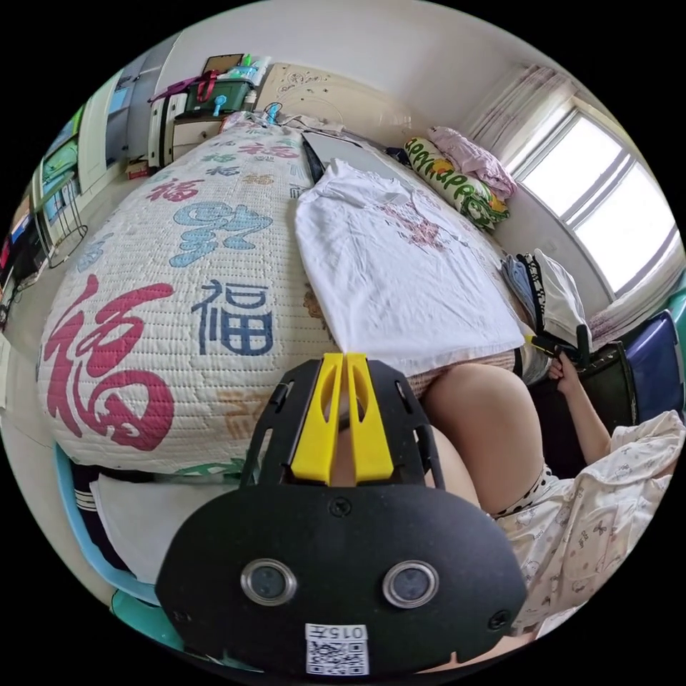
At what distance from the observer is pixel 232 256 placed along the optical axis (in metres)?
0.319

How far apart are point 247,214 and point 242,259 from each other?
0.613ft

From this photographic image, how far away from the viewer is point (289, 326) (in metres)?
0.300

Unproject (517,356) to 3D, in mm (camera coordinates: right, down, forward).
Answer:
(700, 25, 637)

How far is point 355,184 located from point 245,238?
1.871 feet

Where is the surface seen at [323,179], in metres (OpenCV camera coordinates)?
(-0.079, -0.627, 0.576)

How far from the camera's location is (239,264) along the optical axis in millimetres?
317

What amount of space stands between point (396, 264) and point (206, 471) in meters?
0.629

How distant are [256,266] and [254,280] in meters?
0.040

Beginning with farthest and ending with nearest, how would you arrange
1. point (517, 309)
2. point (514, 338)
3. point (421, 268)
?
point (517, 309)
point (514, 338)
point (421, 268)

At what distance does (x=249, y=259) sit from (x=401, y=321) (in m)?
0.320

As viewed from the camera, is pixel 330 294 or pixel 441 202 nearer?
pixel 330 294

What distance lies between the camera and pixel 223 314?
0.857 ft

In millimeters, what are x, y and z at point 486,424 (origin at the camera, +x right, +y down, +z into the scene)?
(242, 126, 277)

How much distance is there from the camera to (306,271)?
36.5 centimetres

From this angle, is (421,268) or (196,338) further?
(421,268)

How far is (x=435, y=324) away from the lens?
1.417 ft

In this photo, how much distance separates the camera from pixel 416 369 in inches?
14.13

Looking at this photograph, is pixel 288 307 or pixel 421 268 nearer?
pixel 288 307

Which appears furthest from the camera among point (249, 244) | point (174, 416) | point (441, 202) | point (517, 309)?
point (441, 202)

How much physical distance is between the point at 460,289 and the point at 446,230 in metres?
0.451

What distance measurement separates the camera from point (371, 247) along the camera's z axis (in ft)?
1.523

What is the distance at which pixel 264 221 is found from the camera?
404 millimetres
